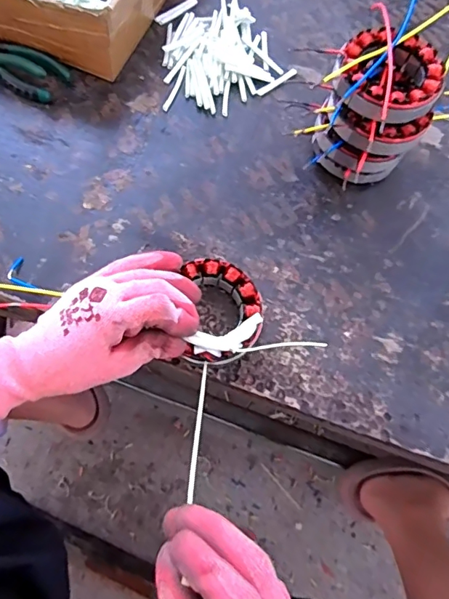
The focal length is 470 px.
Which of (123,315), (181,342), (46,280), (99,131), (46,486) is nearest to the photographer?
(123,315)

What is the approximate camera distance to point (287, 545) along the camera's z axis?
2.922ft

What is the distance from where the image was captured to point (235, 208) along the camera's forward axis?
45.1 centimetres

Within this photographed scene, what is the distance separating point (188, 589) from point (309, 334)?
0.709 feet

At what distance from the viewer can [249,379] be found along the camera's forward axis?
40.5cm

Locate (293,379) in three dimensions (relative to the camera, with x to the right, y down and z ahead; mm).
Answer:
(56, 63, 409)

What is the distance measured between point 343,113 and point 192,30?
9.36 inches

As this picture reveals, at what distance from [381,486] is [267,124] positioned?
0.54 metres

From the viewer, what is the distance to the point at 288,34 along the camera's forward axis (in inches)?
21.06

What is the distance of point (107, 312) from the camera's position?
1.052 feet

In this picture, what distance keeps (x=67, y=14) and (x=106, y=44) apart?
4.4 centimetres

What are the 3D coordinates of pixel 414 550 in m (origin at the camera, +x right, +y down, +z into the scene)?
(0.220, 0.287, 0.622)

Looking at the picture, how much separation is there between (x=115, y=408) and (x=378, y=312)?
65.7 centimetres

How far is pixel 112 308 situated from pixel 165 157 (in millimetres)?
204

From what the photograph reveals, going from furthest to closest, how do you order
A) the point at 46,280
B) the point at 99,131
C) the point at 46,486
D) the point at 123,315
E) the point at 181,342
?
1. the point at 46,486
2. the point at 99,131
3. the point at 46,280
4. the point at 181,342
5. the point at 123,315

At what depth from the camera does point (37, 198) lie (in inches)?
16.88

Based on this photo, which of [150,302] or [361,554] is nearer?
[150,302]

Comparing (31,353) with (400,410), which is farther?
(400,410)

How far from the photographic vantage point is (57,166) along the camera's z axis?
1.456 feet

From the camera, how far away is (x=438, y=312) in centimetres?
44.5

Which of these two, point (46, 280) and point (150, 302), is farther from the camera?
point (46, 280)

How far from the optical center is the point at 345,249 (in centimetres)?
45.3

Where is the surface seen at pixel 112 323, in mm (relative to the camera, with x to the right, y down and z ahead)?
(-76, 14, 319)
